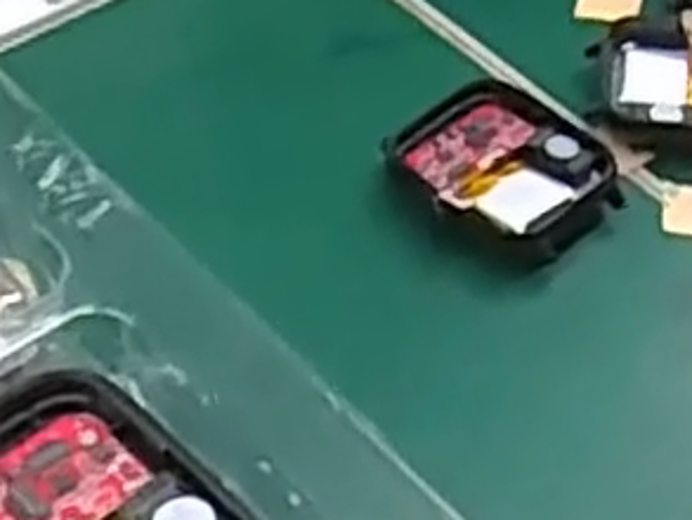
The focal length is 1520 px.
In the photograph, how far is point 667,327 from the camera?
31.0cm

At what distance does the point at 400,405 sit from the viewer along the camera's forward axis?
0.299m

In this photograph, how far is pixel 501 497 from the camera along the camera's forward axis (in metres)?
0.287

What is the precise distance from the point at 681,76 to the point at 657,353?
0.077 meters

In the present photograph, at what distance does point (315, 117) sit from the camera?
1.163ft

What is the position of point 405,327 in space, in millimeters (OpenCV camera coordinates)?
(12, 14, 312)

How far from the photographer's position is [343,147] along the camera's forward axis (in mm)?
347

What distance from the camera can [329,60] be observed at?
1.211 ft

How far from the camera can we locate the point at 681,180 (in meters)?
0.336

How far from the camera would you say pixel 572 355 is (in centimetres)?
30.9

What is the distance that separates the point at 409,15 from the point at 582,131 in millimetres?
65

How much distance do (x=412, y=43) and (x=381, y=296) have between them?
0.082m

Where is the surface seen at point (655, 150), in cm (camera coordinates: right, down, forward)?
(7.0, -2.5, 34.1)

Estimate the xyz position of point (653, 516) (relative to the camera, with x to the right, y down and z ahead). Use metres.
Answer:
(0.058, 0.049, 0.281)

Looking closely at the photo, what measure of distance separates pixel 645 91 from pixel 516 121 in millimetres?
32

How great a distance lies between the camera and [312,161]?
344 mm
